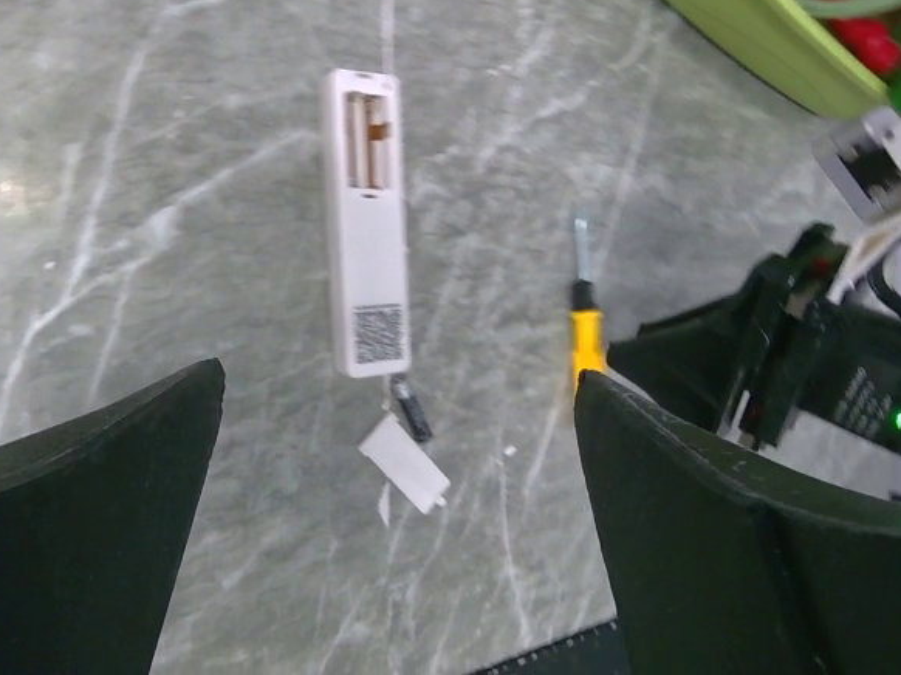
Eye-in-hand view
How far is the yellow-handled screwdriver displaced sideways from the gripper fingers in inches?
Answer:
Right 4.3 inches
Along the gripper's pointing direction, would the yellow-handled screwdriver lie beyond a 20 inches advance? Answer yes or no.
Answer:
No
